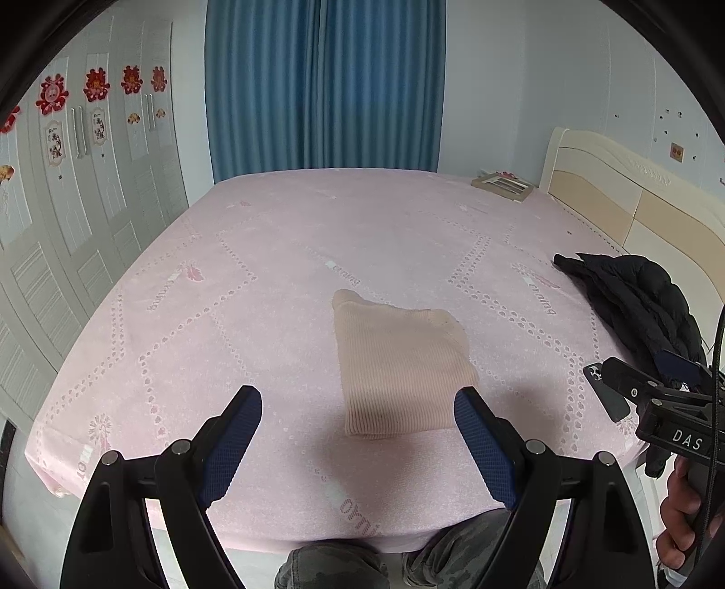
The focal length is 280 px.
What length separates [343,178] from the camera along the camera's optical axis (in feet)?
4.379

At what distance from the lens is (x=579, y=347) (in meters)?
0.484

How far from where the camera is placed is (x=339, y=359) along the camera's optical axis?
0.453 meters

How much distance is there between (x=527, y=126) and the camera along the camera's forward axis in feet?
5.234

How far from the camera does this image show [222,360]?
17.78 inches

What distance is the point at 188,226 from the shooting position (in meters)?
0.930

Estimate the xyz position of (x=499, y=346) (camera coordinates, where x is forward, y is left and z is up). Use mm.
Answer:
(492, -276, -60)

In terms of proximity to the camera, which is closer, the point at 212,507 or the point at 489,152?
the point at 212,507

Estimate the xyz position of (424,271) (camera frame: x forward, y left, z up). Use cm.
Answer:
(67.5, -16.6, 10.9)

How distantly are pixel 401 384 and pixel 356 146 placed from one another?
206.0cm

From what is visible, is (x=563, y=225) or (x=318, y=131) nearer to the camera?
(x=563, y=225)

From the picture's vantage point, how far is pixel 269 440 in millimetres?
348

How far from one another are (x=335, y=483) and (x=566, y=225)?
1.491 m

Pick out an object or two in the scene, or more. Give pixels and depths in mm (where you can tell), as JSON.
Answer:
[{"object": "beige knitted sweater", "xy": [399, 362], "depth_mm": 447}, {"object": "cream headboard", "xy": [635, 212]}]

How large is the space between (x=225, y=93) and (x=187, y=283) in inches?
75.62

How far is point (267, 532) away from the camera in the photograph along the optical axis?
0.251 meters

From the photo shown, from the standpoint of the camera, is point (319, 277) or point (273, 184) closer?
point (319, 277)

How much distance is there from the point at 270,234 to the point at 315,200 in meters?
0.330
